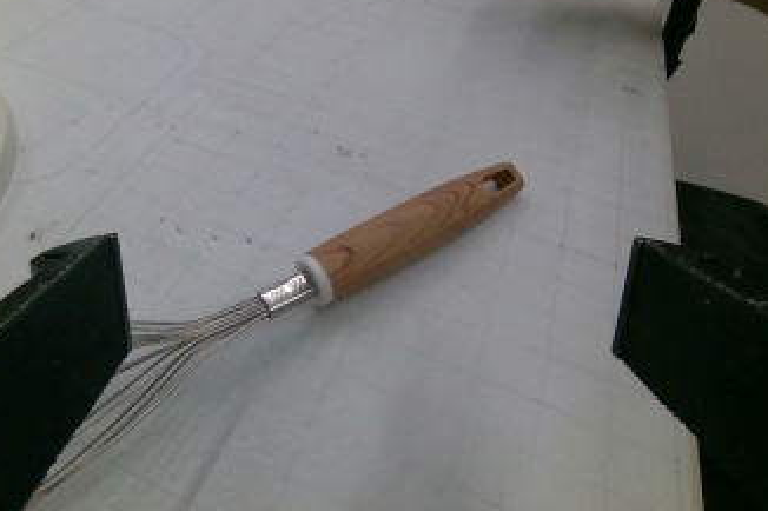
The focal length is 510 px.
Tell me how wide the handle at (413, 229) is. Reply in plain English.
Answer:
Width-wise, the handle at (413, 229) comes in at 2.3 cm.
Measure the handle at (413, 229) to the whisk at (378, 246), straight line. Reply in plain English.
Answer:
The handle at (413, 229) and the whisk at (378, 246) are 1.9 cm apart.
